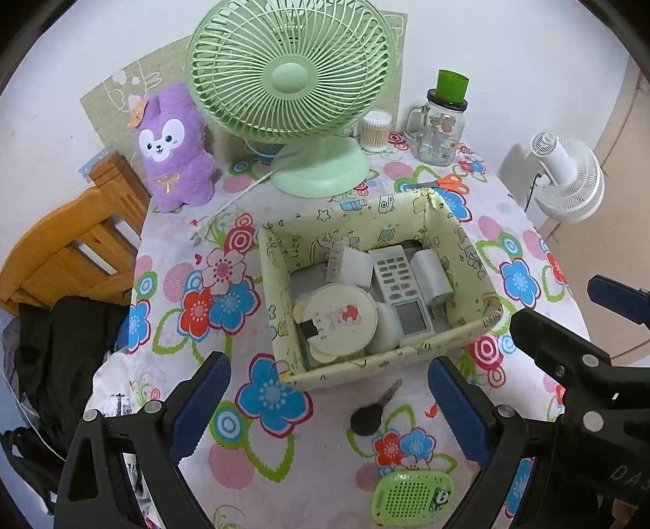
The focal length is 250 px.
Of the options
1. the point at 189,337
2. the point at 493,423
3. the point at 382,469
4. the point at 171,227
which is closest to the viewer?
the point at 493,423

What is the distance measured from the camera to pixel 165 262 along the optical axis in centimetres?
34.8

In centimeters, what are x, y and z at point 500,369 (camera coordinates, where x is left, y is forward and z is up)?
(-21.9, 23.8, -12.5)

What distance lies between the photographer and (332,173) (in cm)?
39.6

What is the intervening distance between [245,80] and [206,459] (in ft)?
1.325

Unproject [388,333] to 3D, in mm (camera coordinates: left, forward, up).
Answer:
(-62, 234, -66)

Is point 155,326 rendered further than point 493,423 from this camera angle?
Yes

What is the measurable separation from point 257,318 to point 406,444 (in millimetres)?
228

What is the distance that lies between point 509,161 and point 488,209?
1.653 feet

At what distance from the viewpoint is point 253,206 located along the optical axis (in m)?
0.394

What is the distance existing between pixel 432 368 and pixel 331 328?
0.138 metres

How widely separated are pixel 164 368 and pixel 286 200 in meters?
0.308

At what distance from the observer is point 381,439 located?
0.215m

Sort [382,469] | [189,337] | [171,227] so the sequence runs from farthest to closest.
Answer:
1. [171,227]
2. [189,337]
3. [382,469]

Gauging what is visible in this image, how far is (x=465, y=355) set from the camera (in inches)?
9.97

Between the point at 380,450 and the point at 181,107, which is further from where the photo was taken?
the point at 181,107

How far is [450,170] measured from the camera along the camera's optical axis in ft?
1.397

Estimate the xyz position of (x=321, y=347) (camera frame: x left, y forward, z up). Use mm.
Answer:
(3, 225, -76)

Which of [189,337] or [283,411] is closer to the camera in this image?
[283,411]

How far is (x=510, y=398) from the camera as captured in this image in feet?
0.711

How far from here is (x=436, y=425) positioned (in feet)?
0.708

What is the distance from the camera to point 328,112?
242mm

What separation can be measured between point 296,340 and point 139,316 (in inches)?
10.50
